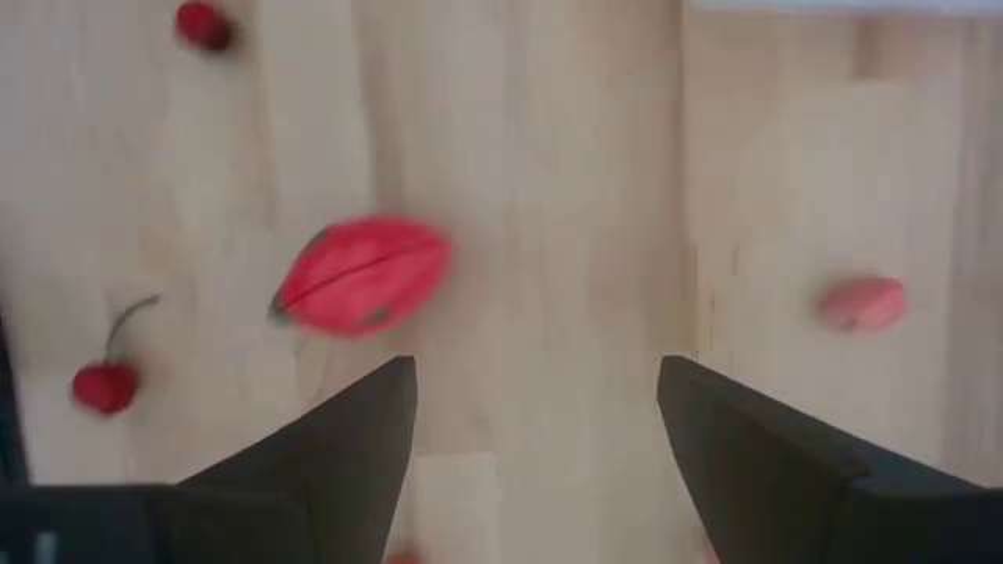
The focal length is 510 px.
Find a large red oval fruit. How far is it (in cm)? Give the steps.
Location: (367, 273)
Edges: (301, 255), (430, 294)
Span in pixels = sqrt((430 - 301)^2 + (294 - 255)^2) = 135 px
Physical span ≈ 5.2 cm
Depth = focal length * physical span / span in pixels = 510 * 5.2 / 135 = 19.6 cm
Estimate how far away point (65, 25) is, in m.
0.23
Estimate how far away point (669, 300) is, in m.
0.23
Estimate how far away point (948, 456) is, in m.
0.23
